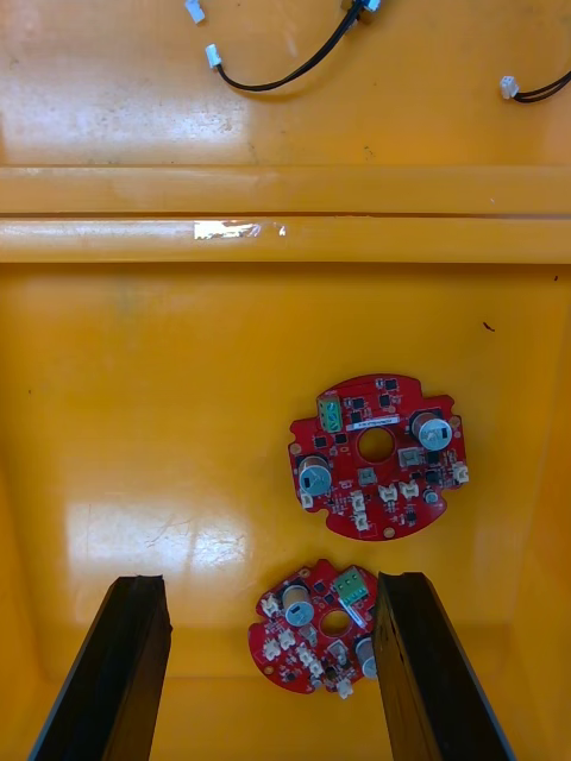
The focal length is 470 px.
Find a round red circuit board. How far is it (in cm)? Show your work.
Position in the image: (327, 460)
Opposite edges: (293, 470), (464, 444)
Span in pixels = sqrt((464 - 293)^2 + (470 - 444)^2) = 173 px
True span ≈ 9.2 cm
Depth = focal length * true span / span in pixels = 470 * 9.2 / 173 = 25.0 cm
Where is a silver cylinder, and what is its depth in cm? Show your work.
Position in the image: (296, 603)
Opposite edges: (291, 586), (303, 624)
Span in pixels = sqrt((303 - 291)^2 + (624 - 586)^2) = 40 px
True span ≈ 2.1 cm
Depth = focal length * true span / span in pixels = 470 * 2.1 / 40 = 24.7 cm
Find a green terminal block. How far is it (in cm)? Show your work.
Position in the image: (330, 410)
Opposite edges: (328, 396), (332, 432)
Span in pixels = sqrt((332 - 328)^2 + (432 - 396)^2) = 36 px
True span ≈ 1.8 cm
Depth = focal length * true span / span in pixels = 470 * 1.8 / 36 = 23.5 cm
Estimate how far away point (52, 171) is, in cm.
15.6
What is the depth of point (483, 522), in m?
0.269
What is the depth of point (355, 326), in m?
0.234
